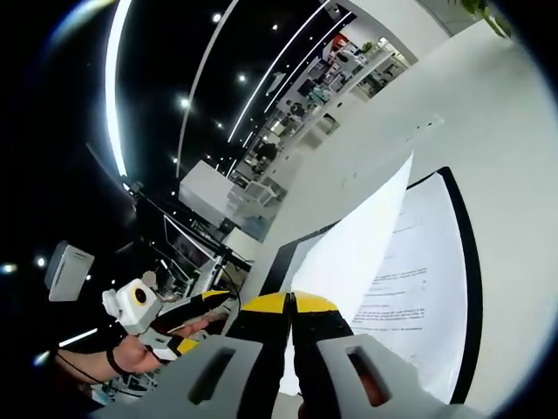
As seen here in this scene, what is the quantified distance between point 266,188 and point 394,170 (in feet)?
10.09

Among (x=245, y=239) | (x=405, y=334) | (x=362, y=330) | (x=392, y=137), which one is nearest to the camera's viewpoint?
(x=405, y=334)

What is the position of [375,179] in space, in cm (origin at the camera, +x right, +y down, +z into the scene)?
(18.5, -7.1, 34.7)

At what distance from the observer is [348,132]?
71.4cm

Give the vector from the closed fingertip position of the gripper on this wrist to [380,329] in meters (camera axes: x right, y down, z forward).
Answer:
(0.096, 0.061, 0.022)

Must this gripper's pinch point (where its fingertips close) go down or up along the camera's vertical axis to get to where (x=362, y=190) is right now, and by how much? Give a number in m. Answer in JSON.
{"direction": "up", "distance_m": 0.110}

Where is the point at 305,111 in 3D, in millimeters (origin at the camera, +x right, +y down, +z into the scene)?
(571, -2997, 4804)

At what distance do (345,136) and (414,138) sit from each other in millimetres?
443

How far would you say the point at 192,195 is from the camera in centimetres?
426.2

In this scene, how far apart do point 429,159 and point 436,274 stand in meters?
0.20

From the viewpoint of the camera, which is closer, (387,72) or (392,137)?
(392,137)

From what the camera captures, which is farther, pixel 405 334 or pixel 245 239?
pixel 245 239

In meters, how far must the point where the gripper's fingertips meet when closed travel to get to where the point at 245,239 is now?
2.06

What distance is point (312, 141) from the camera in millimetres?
2953

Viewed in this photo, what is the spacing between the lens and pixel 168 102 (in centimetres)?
227.2

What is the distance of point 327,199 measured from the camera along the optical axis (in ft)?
1.64

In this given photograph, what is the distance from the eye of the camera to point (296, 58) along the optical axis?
4184 mm

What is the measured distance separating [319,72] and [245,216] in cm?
418.6

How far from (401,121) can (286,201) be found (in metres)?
0.62

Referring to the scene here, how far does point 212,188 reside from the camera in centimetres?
444.0

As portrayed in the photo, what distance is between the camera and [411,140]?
0.30m

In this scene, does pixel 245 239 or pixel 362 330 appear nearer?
pixel 362 330

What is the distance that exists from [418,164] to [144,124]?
11.726ft

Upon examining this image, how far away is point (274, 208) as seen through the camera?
362.0 cm

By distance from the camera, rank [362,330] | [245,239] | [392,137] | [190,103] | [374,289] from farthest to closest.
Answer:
[190,103]
[245,239]
[392,137]
[374,289]
[362,330]

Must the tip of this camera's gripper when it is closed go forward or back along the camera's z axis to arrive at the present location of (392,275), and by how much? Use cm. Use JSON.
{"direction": "forward", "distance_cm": 5.7}

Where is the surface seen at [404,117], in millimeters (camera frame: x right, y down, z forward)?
(313, -255, 366)
